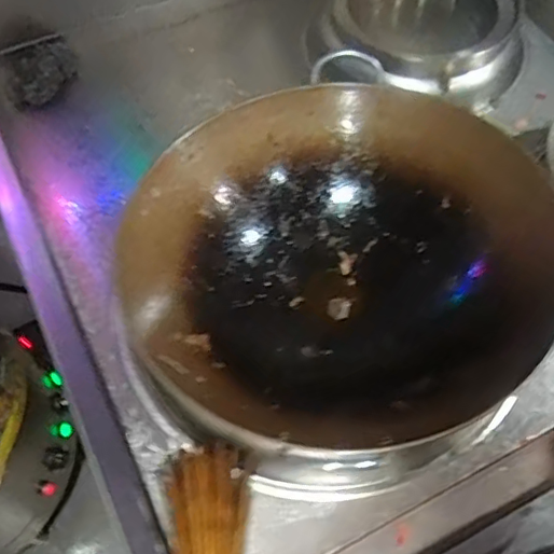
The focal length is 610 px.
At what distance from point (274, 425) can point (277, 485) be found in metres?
0.12

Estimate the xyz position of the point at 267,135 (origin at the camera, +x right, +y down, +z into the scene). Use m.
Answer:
(-0.011, -0.189, 0.842)

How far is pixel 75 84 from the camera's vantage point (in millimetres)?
1073

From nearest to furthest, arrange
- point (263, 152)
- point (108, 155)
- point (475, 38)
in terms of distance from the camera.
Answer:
point (263, 152)
point (108, 155)
point (475, 38)

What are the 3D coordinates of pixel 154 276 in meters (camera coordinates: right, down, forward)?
(-0.141, 0.001, 0.724)

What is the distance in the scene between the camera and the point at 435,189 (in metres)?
0.81

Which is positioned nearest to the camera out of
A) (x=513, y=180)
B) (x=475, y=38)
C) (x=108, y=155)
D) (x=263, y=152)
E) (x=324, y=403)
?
(x=324, y=403)

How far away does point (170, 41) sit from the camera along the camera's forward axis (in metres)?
1.10

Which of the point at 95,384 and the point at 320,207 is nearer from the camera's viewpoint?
the point at 95,384

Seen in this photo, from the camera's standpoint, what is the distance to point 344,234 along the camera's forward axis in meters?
0.86

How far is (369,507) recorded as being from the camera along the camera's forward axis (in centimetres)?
68.1

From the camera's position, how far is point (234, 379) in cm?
67.8

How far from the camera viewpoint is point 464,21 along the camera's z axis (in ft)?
3.59

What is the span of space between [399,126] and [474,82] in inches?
10.43

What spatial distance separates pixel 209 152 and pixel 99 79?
0.40m

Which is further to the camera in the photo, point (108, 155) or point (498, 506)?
point (108, 155)

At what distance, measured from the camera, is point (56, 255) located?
2.899 ft

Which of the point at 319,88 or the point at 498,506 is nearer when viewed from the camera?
the point at 498,506

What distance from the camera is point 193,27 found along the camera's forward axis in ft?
3.61

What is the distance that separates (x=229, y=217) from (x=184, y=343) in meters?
0.21

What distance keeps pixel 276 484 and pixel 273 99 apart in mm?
483

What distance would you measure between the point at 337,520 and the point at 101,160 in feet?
2.12

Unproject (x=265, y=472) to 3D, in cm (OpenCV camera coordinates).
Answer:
(-1.3, 22.6, 69.7)
